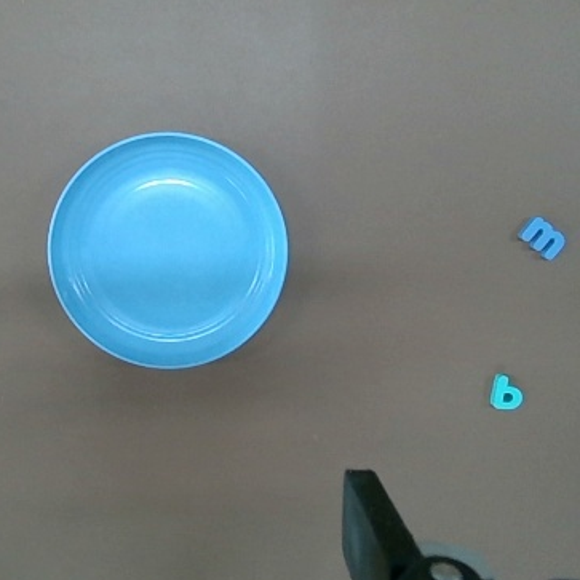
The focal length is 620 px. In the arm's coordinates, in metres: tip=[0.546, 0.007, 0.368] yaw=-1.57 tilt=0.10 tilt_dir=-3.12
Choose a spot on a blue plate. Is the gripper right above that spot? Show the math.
Blue plate: at (166, 238)
Where the gripper would land: (188, 240)
Offset right in the picture ≈ -0.018 m
Offset up in the picture ≈ 0.002 m
Picture right, in the arm's axes = (cos(yaw), sin(yaw)) = (cos(-1.57), sin(-1.57)) = (0.001, -1.000)
Picture up, in the arm's axes = (-sin(yaw), cos(yaw)) = (1.000, 0.001)
Move = offset right * picture right + offset up * picture up = -0.018 * (0.001, -1.000) + 0.002 * (1.000, 0.001) = (0.002, 0.018) m
Goal = tip + move = (0.546, 0.007) + (0.002, 0.018) = (0.548, 0.025) m
Distance to move = sqrt(0.002^2 + 0.018^2) = 0.018 m
Lined up (within 0.02 m)? 0.018 < 0.02, so yes
